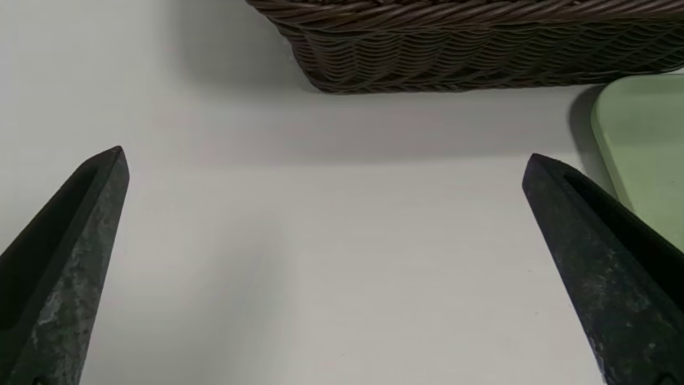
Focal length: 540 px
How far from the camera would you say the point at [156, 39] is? From the lens, the point at [156, 39] is about 34 cm away.
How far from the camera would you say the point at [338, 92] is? From the lens, the point at [338, 92] is about 32 cm away.
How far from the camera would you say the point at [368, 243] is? From the lens, the point at [368, 243] is about 28 cm away.
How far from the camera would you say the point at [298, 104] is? From the lens, the point at [298, 104] is about 32 cm away.
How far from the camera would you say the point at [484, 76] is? From the lens, the point at [484, 76] is about 32 cm away.
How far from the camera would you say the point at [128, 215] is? From the lens, the point at [128, 215] is about 28 cm away.
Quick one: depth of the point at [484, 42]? From where the picture was taken, the point at [484, 42] is about 28 cm away.
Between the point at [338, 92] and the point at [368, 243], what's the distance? The point at [338, 92] and the point at [368, 243] sit about 10 cm from each other.
